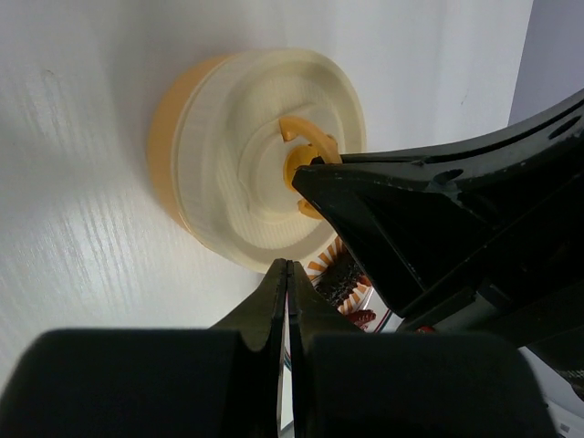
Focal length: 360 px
deeper object, the spot at [200, 60] vs the spot at [442, 209]: the spot at [200, 60]
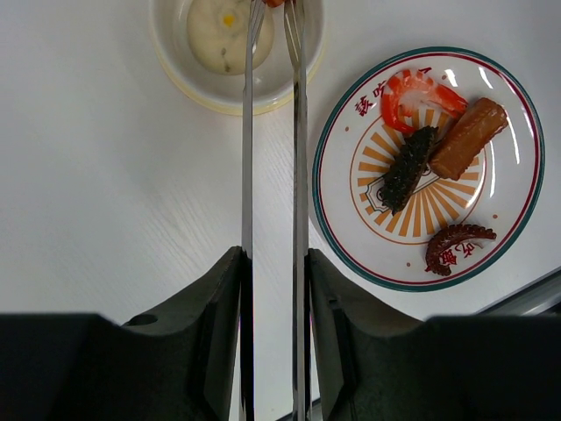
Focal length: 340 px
deeper object, the spot at [179, 214] vs the spot at [361, 398]: the spot at [179, 214]
